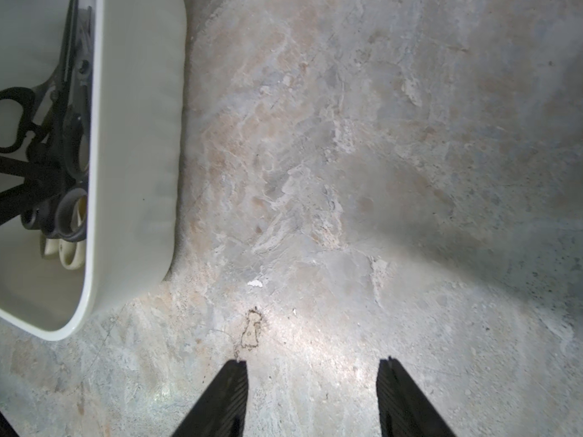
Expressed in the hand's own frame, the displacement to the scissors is 17.7 centimeters left, 4.8 centimeters up and 14.2 centimeters forward.
